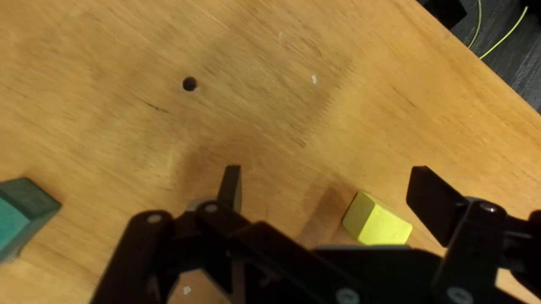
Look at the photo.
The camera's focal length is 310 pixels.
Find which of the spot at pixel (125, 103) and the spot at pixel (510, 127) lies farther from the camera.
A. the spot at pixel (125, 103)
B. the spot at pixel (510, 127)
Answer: B. the spot at pixel (510, 127)
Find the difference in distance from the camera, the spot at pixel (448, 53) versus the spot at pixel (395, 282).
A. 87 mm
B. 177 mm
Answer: B. 177 mm
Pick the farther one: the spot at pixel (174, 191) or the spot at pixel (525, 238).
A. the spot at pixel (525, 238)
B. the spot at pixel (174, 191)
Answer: B. the spot at pixel (174, 191)
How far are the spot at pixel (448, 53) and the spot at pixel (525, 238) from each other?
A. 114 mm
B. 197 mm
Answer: B. 197 mm
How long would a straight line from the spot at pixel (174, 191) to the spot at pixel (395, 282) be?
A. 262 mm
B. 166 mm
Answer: B. 166 mm
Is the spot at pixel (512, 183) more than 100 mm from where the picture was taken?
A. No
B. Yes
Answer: B. Yes
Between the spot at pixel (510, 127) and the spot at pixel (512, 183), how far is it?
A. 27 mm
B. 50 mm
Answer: B. 50 mm
